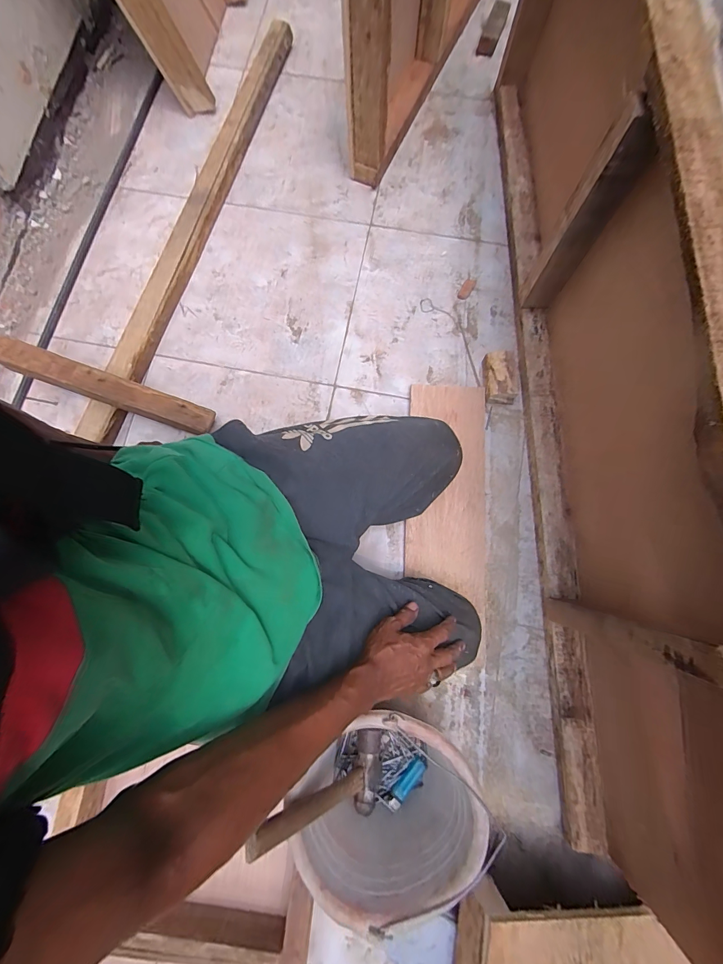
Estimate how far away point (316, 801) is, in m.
0.48
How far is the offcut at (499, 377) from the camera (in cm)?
73.5
